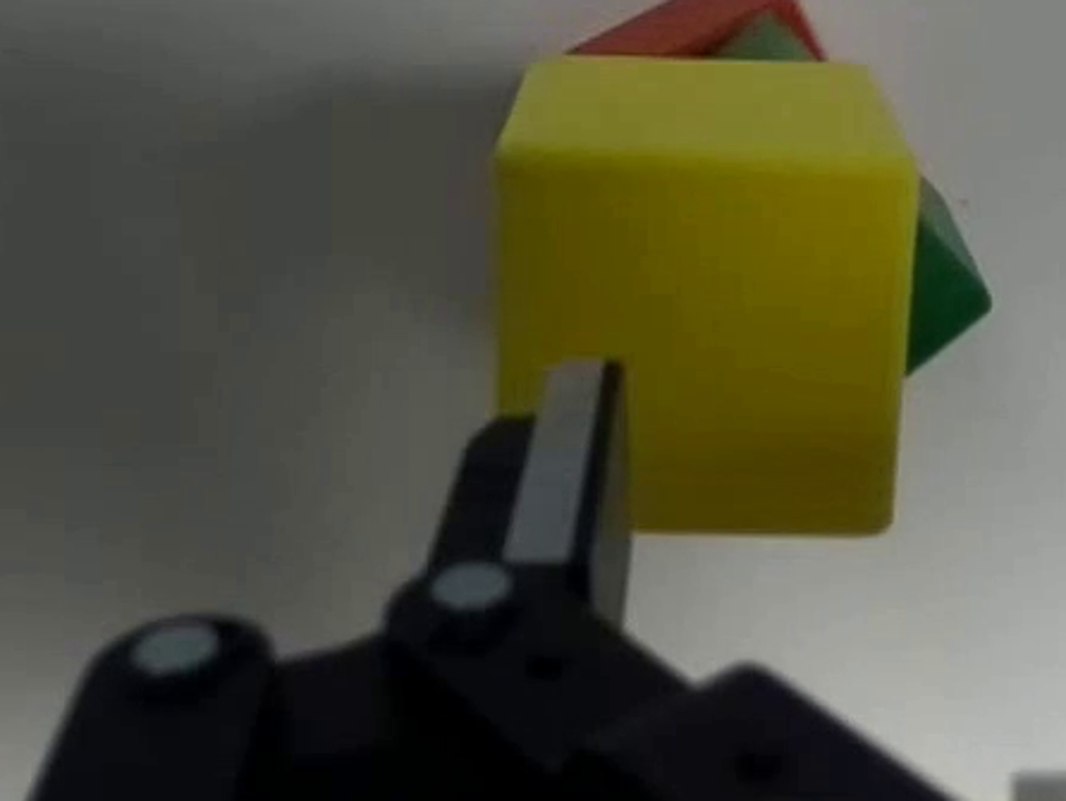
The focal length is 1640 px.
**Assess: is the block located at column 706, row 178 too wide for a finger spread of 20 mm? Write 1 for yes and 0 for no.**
1

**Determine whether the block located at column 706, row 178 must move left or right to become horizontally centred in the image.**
Left

